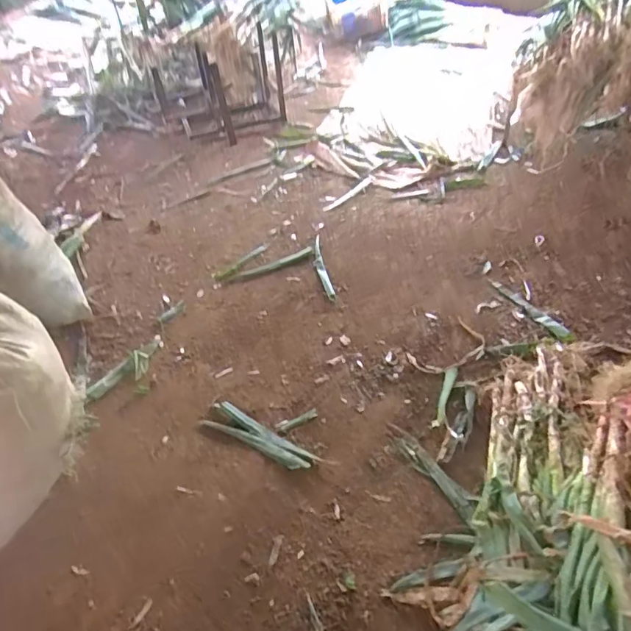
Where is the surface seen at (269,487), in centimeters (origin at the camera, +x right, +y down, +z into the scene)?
(-12.0, 45.0, 128.8)

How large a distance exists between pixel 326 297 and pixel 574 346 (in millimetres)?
818

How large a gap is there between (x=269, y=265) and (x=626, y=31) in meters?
1.73

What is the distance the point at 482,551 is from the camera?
1.10 m

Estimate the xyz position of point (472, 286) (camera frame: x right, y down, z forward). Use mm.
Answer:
(569, -105, 1791)

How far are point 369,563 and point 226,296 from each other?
1.02 metres

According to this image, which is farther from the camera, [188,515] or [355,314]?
[355,314]

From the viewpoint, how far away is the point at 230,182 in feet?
7.83

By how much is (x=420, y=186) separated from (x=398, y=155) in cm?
27.0

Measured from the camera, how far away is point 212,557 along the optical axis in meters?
1.18

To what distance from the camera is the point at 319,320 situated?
1.71m

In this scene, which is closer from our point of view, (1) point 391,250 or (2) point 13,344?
(2) point 13,344

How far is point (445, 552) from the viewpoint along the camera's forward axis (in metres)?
1.15

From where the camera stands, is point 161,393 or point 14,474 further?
point 161,393

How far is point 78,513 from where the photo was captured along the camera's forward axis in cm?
125.9

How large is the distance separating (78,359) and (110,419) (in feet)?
0.88

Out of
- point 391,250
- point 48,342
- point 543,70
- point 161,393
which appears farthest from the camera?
point 543,70

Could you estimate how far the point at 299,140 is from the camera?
2623mm

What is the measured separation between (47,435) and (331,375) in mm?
784

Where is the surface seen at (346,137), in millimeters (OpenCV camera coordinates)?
(164, -934, 2600)

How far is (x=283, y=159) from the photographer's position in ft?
8.16

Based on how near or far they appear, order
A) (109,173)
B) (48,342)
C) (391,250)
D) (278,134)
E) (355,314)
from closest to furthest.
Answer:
(48,342)
(355,314)
(391,250)
(109,173)
(278,134)

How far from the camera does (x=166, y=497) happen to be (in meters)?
1.29
